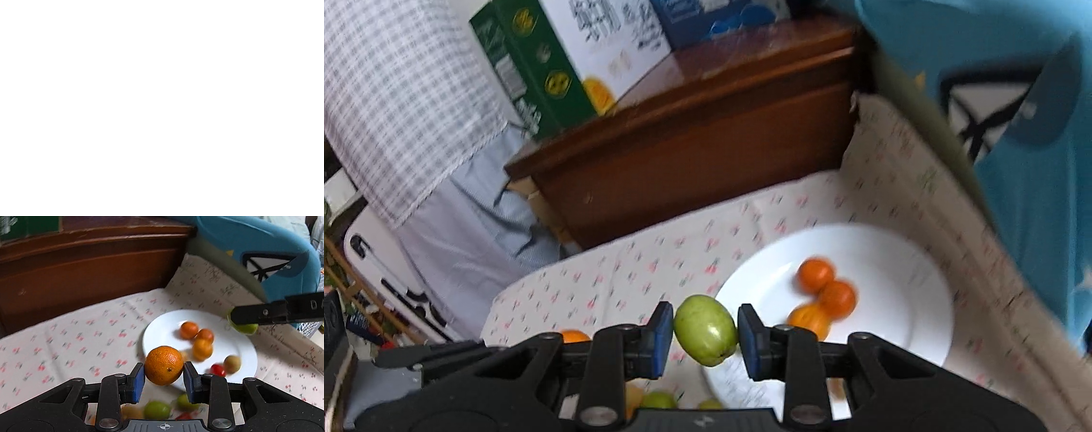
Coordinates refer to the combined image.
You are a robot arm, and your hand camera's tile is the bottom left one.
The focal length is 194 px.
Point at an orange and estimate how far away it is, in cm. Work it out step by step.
Pixel: (164, 366)
Opposite edges: (159, 385), (168, 345)
Span in the image = sqrt((168 - 159)^2 + (385 - 345)^2) = 41 px
Physical span ≈ 3.2 cm
Depth = focal length * physical span / span in the image = 194 * 3.2 / 41 = 15.1 cm
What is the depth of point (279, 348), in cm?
34.2
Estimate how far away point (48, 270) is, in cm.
30.1
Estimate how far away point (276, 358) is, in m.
0.340
